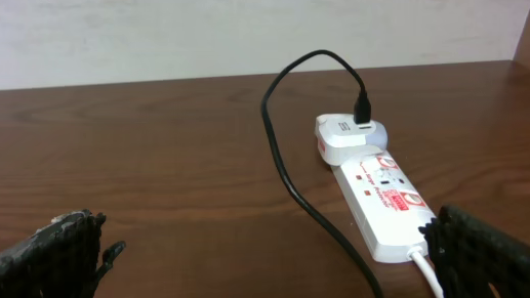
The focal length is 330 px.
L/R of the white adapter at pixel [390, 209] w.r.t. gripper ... Right.
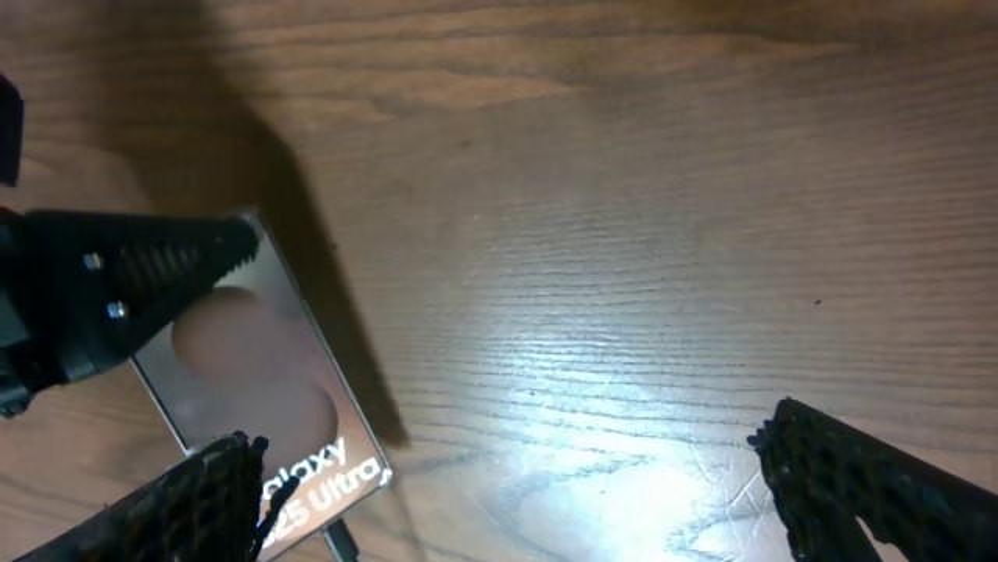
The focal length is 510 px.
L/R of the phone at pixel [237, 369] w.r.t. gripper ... Left.
